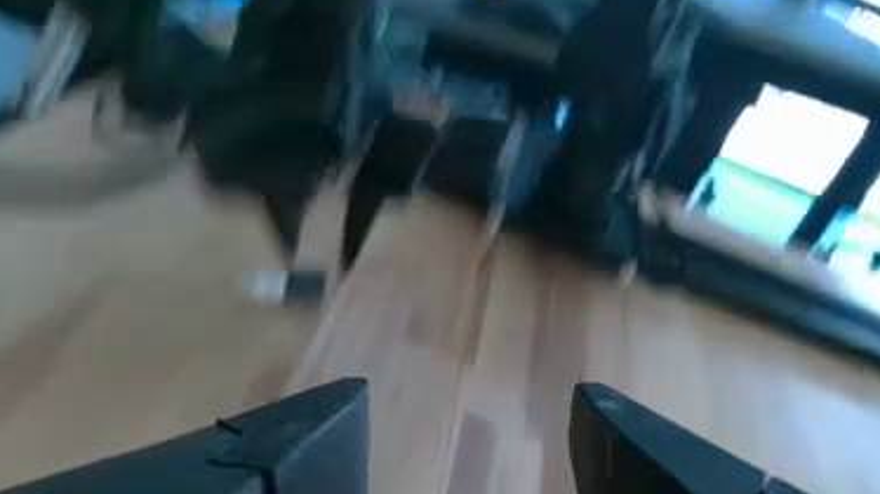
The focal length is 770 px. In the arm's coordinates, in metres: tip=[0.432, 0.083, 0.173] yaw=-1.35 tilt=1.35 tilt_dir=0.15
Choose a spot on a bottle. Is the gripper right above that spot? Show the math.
Bottle: at (281, 285)
Going straight down, the gripper lands: below the image
Offset right in the image ≈ -0.029 m
Offset up in the image ≈ 0.273 m
Image right, in the arm's axes = (cos(yaw), sin(yaw)) = (cos(-1.35), sin(-1.35)) = (0.219, -0.976)
Image up, in the arm's axes = (-sin(yaw), cos(yaw)) = (0.976, 0.219)
Move = offset right × image right + offset up × image up = -0.029 × (0.219, -0.976) + 0.273 × (0.976, 0.219) = (0.260, 0.088) m
Goal = tip + move = (0.432, 0.083) + (0.260, 0.088) = (0.692, 0.171) m
Distance to move = √(0.260² + 0.088²) = 0.274 m
Lined up (within 0.02 m)? 0.274 ≥ 0.02, so no
